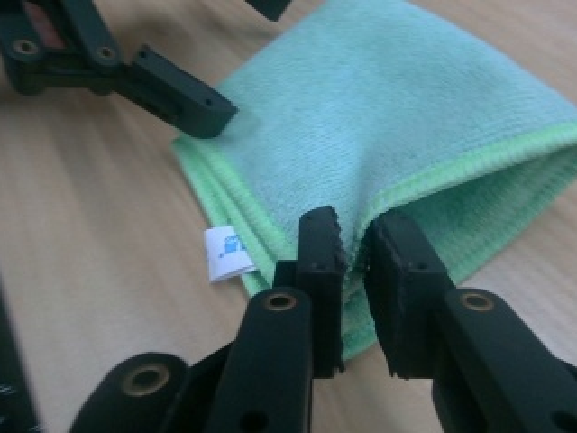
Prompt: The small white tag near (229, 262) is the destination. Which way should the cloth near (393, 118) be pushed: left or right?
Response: left

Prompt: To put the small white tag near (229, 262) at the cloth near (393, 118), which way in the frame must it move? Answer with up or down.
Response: up

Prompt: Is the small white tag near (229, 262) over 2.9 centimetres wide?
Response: no

